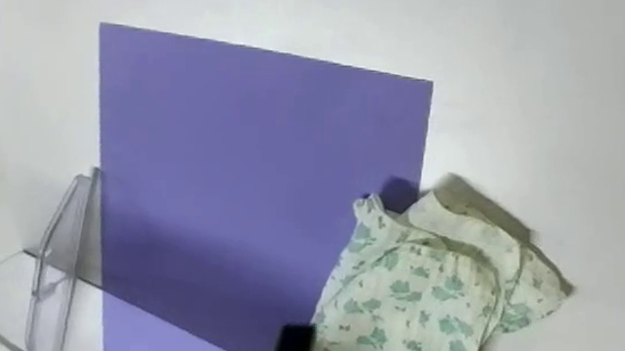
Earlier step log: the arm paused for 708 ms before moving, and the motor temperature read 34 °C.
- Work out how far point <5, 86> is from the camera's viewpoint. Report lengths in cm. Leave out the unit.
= 70.5
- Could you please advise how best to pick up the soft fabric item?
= Pinch a raised fold and lift gently.
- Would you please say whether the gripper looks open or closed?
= It appears to be open.
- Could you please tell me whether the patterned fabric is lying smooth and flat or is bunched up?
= The patterned fabric is bunched up and wrinkled.
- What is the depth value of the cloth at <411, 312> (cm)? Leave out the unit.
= 59.8
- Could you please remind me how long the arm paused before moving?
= 708 ms
